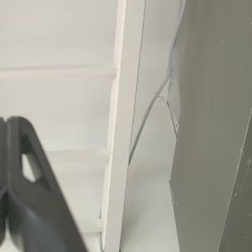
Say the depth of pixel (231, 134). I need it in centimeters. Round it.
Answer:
It's roughly 81 cm from the lens.
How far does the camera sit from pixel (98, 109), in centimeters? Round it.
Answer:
Close to 110 cm.
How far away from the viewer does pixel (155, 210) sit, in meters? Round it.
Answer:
1.08 m, roughly.
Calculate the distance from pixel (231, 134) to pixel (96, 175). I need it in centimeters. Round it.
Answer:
About 36 cm.
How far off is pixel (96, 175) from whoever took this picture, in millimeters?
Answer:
Its depth is about 1051 mm.
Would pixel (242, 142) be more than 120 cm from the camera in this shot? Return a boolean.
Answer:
false
